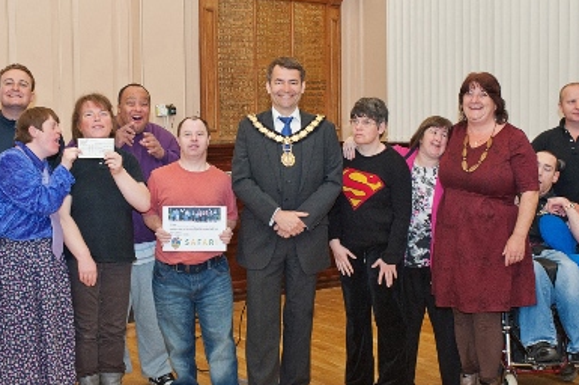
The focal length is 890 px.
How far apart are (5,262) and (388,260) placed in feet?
5.29

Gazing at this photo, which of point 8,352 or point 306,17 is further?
point 306,17

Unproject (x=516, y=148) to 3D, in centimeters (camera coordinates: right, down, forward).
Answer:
(96, -19, 377)

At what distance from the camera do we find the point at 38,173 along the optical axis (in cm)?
352

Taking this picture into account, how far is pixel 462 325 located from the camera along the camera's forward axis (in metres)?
3.99

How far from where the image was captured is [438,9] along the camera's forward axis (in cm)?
711

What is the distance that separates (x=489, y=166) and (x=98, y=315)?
1801mm

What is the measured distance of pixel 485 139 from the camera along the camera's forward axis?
3.85 m

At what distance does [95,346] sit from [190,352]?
0.42 m

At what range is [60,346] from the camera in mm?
3637

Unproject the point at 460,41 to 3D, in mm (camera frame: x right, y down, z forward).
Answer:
(1339, -1180, 6944)

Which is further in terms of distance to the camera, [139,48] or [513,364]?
[139,48]

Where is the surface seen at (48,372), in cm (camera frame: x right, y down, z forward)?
(-98, 73, 361)

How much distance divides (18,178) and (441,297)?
185 centimetres

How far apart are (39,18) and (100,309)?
3898 mm

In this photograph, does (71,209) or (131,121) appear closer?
(71,209)

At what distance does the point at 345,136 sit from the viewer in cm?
890

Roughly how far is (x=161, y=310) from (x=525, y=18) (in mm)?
3811

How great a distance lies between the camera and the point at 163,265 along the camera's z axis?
150 inches

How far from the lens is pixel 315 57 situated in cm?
867

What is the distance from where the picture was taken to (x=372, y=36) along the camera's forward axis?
8.72 m

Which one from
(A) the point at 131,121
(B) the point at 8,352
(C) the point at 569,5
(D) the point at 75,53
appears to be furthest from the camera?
(D) the point at 75,53

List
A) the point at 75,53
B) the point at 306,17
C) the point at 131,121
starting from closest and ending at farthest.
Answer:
the point at 131,121, the point at 75,53, the point at 306,17
